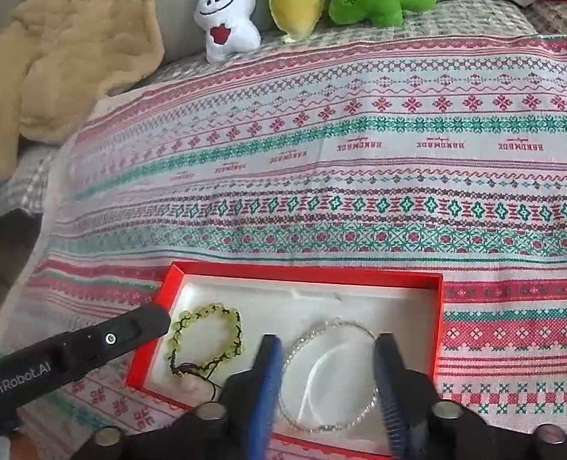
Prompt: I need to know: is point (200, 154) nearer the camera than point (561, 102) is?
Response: No.

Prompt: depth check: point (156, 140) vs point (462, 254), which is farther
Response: Point (156, 140).

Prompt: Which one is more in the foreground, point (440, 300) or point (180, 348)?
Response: Point (440, 300).

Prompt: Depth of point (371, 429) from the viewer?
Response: 0.142 m.

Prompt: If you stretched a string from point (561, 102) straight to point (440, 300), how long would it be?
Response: 0.243 m.

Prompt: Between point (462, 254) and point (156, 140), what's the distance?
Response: 0.405 m.

